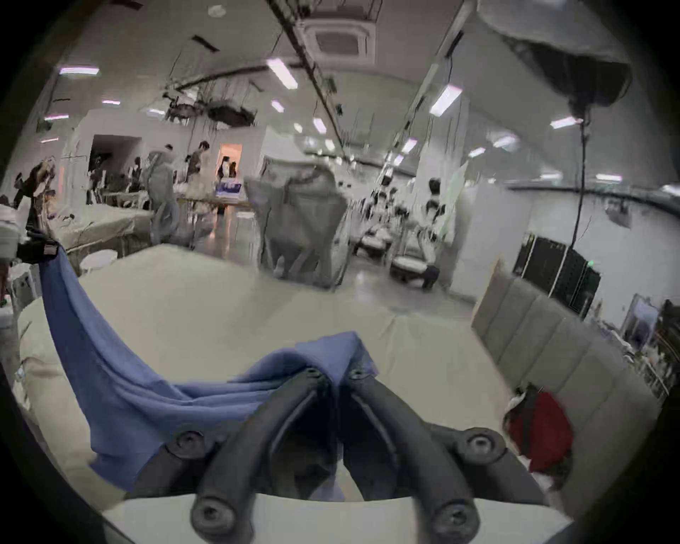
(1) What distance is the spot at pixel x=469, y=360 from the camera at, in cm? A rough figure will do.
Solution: Roughly 65cm.
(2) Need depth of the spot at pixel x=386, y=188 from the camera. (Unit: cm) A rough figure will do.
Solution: Roughly 343cm.
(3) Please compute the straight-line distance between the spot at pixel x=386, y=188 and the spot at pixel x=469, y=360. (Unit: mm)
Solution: That's roughly 3382mm.
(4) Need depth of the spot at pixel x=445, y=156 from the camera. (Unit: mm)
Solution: Its depth is about 4569mm.
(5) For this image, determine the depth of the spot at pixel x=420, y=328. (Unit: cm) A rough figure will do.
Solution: Maybe 83cm.
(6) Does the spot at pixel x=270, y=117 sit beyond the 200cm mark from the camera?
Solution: yes
